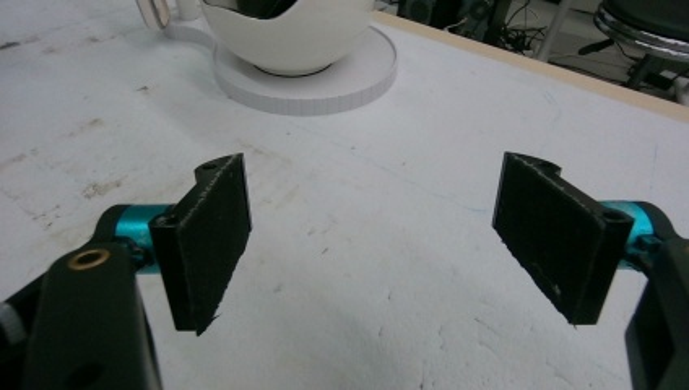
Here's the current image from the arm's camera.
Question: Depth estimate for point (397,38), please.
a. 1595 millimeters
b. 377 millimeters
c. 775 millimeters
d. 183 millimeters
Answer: b

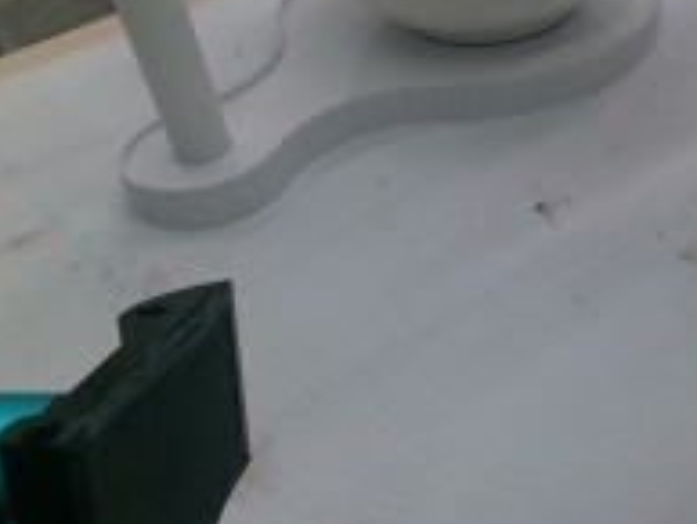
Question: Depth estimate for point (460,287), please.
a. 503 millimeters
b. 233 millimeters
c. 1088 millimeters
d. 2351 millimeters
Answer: b

